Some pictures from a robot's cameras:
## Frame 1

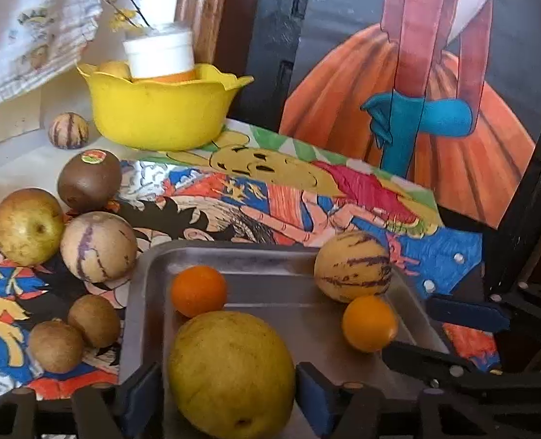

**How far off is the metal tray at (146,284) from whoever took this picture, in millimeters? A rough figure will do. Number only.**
208

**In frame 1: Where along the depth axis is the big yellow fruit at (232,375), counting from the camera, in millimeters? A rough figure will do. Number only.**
109

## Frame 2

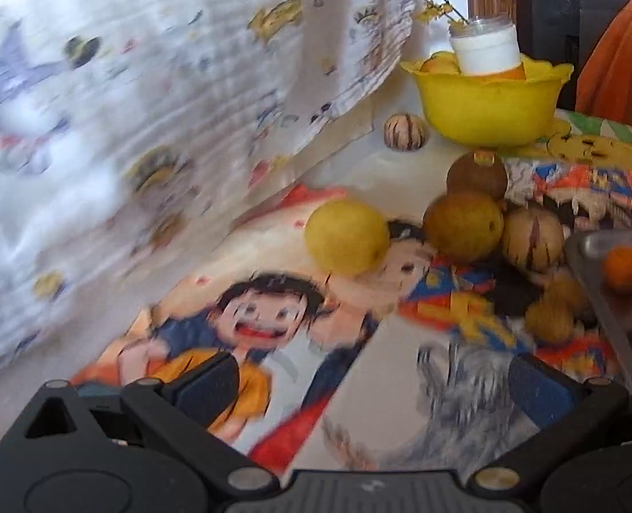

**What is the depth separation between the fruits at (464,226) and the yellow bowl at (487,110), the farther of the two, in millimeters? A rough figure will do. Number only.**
153

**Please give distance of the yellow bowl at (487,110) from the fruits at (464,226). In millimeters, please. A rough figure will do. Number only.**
229

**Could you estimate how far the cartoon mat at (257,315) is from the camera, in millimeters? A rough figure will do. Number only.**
282

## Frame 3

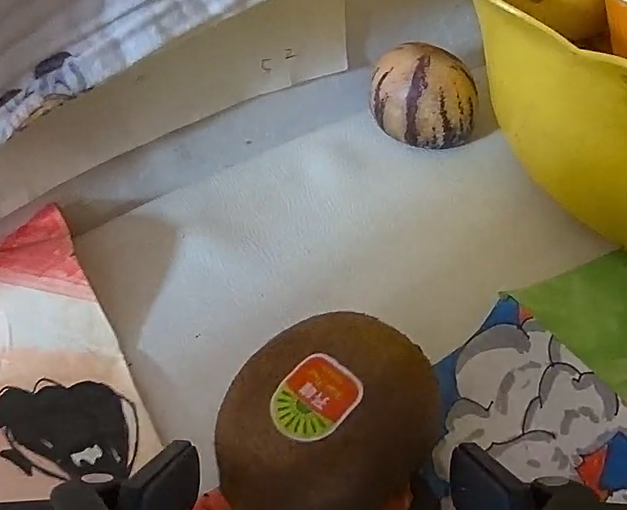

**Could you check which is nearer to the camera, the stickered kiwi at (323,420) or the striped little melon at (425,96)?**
stickered kiwi

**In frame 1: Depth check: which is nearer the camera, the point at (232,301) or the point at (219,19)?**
point at (232,301)

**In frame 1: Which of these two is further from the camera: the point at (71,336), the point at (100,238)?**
point at (100,238)

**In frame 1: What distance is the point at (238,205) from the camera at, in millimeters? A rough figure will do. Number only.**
328

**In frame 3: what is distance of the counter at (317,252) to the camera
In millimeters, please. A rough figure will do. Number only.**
232

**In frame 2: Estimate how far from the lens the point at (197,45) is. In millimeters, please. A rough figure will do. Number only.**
202

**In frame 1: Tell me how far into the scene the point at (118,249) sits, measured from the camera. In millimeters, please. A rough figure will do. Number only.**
208

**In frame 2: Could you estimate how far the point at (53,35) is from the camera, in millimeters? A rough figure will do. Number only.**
138

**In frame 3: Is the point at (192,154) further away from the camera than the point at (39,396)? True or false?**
true

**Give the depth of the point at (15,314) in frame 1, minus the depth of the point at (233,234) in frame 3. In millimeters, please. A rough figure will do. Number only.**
-77

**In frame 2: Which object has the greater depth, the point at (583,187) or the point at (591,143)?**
point at (591,143)

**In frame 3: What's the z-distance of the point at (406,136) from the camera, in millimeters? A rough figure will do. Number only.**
262

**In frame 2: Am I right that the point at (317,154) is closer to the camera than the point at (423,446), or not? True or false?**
false

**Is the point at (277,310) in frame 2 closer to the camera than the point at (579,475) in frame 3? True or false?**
false

